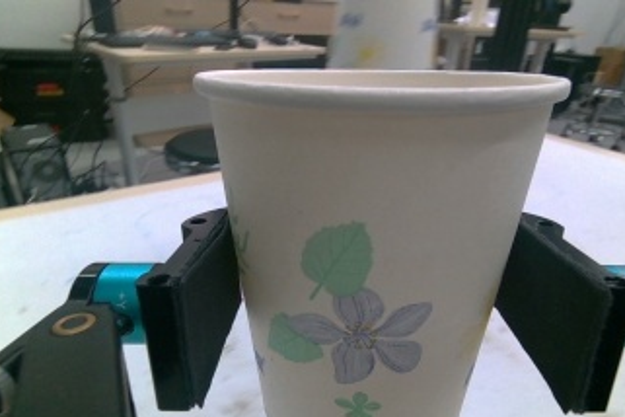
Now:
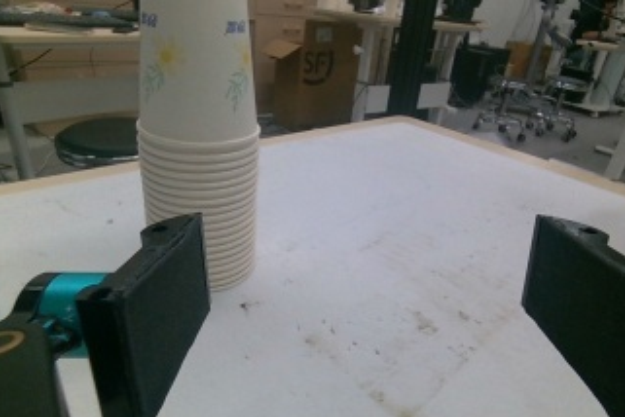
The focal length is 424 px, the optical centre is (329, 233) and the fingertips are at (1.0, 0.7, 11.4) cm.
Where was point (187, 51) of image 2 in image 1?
[386, 49]
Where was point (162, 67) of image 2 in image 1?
[361, 64]
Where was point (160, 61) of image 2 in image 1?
[359, 59]
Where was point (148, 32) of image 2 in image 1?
[351, 32]
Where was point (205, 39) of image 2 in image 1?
[402, 38]
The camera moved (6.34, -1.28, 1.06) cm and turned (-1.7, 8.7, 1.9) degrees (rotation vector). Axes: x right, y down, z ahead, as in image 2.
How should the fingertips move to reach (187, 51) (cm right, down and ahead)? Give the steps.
Same point in image 1: (386, 49)
Lens distortion: small
With the camera's turn undone = (386, 49) rotated by (1.7, -8.7, -1.9) degrees = (315, 35)
Parallax in x = 315 - 187 = 128 px
Pixels from centre = 315 - 329 = -14 px
Depth = (focal length × move right - pixels from centre × move ahead) / parallax = (424 × 6.34 - (-14) × 1.06) / 128 = (2688.16 - (-14.84)) / 128 = 2703 / 128 = 21.1 cm
Right of the camera = (x - centre x) × depth / focal length = (187 - 329) × 21.1 / 424 = -7.1 cm
Down from the camera = (y - centre y) × depth / focal length = (51 - 233) × 21.1 / 424 = -9.1 cm
From the fingertips = (right, down, depth) - fingertips = (-7.1, -9.1, 21.1) - (1.0, 0.7, 11.4) = (-8.1, -9.8, 9.7) cm
If I closed now, would that point be between the fingertips? no
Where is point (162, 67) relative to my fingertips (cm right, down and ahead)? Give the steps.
Same point in image 1: (361, 64)
Lens distortion: small
With the camera's turn undone = (361, 64) rotated by (1.7, -8.7, -1.9) degrees = (291, 49)
Parallax in x = 291 - 162 = 129 px
Pixels from centre = 291 - 329 = -38 px
Depth = (focal length × move right - pixels from centre × move ahead) / parallax = (424 × 6.34 - (-38) × 1.06) / 129 = (2688.16 - (-40.28)) / 129 = 2728.44 / 129 = 21.2 cm
Right of the camera = (x - centre x) × depth / focal length = (162 - 329) × 21.2 / 424 = -8.3 cm
Down from the camera = (y - centre y) × depth / focal length = (67 - 233) × 21.2 / 424 = -8.3 cm
From the fingertips = (right, down, depth) - fingertips = (-8.3, -8.3, 21.2) - (1.0, 0.7, 11.4) = (-9.3, -9.0, 9.8) cm
If I closed now, would that point be between the fingertips? no
